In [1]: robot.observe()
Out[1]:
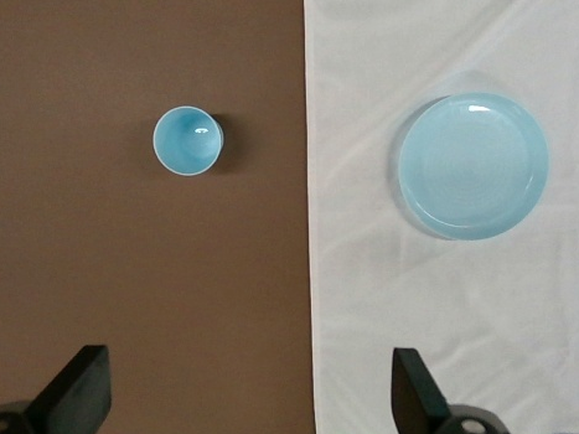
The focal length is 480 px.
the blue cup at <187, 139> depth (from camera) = 61 centimetres
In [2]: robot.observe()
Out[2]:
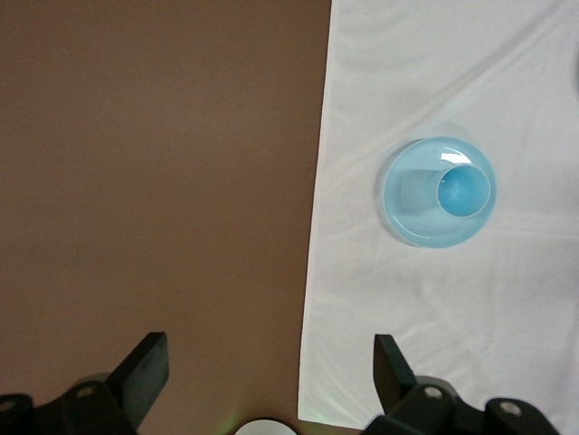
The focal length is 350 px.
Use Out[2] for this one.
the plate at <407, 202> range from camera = 59 centimetres
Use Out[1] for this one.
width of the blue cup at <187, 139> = 9 centimetres
